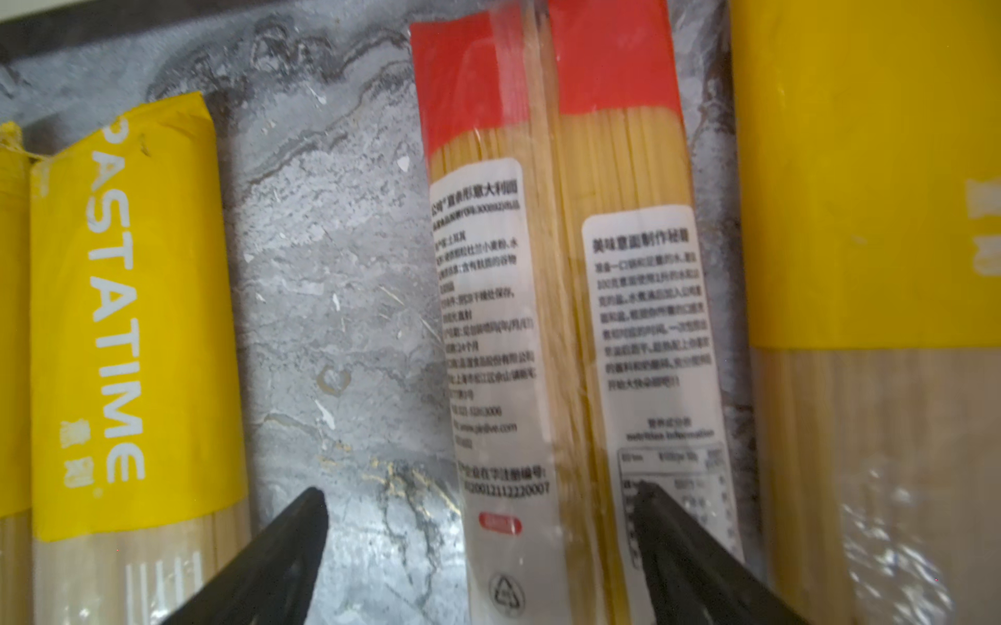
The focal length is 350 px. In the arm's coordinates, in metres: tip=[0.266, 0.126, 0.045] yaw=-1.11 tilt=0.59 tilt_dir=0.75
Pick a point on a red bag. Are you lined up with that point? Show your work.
Red bag: at (488, 271)
Where the gripper would land: (476, 495)
Offset right in the image ≈ 0.004 m
Offset up in the image ≈ 0.060 m
Image right, in the arm's axes = (cos(yaw), sin(yaw)) = (cos(-1.11), sin(-1.11)) = (0.445, -0.896)
Image up, in the arm's axes = (-sin(yaw), cos(yaw)) = (0.896, 0.445)
Move = offset right × image right + offset up × image up = 0.004 × (0.445, -0.896) + 0.060 × (0.896, 0.445) = (0.056, 0.023) m
Goal = tip + move = (0.266, 0.126) + (0.056, 0.023) = (0.322, 0.149) m
Length of the move = √(0.056² + 0.023²) = 0.061 m
Lined up (within 0.02 m)? 0.061 ≥ 0.02, so no
